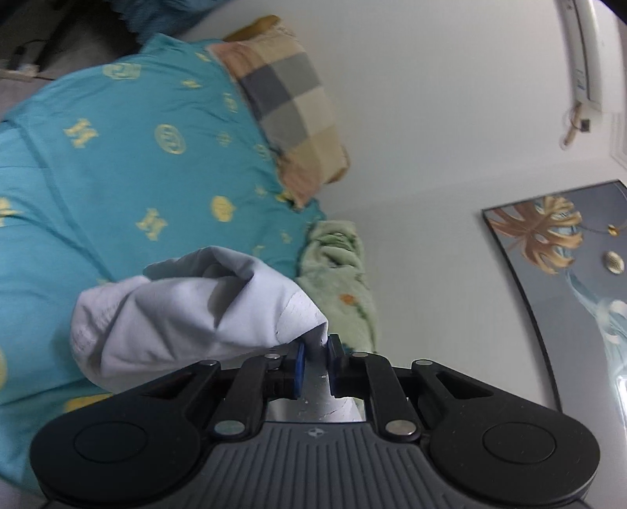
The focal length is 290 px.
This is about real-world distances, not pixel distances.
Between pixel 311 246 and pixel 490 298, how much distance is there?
710 millimetres

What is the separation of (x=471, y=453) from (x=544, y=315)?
108.7 cm

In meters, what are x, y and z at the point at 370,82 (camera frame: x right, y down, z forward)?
(0.251, -0.882, 1.123)

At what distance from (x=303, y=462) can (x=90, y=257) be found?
0.40m

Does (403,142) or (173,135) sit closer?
(173,135)

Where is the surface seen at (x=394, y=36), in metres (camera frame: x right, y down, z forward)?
(0.343, -1.049, 0.935)

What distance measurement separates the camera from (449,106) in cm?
115.8

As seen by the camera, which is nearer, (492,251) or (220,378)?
(220,378)

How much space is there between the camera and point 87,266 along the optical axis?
0.30m

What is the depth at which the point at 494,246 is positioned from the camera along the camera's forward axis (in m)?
1.10

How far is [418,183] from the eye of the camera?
151.1 cm

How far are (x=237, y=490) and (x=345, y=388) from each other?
0.222 ft

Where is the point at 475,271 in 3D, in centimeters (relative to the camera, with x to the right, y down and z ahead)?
(65.6, -1.1, 107.6)

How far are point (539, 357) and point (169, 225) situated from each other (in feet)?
3.67

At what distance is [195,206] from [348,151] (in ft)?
3.48

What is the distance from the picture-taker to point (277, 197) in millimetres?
959

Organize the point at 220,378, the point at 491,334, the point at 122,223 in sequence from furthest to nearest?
the point at 491,334 > the point at 122,223 > the point at 220,378

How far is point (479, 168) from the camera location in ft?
4.56

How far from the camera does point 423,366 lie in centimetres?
9.5

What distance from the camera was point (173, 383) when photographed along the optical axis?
0.08 m

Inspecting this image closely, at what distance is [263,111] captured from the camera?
90.4 centimetres

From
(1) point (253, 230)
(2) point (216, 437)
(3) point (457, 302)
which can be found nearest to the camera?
(2) point (216, 437)

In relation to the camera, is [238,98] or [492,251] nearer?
[238,98]
